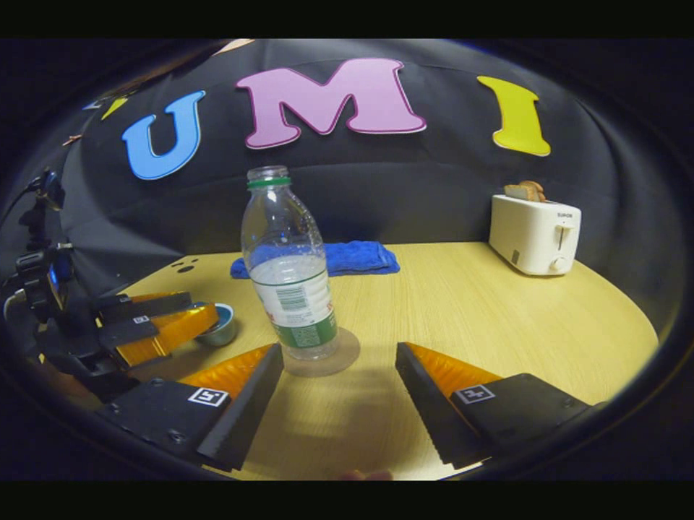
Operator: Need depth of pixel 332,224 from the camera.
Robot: Close to 57.1 cm.
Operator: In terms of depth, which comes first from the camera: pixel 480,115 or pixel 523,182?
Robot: Should be pixel 480,115.
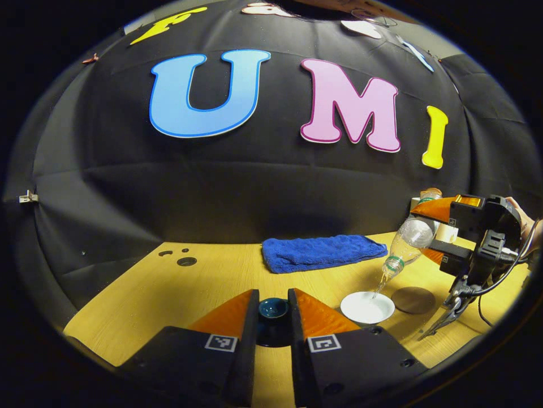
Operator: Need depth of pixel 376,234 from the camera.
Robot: Close to 58.6 cm.
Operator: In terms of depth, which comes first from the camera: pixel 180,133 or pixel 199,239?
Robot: Should be pixel 180,133.
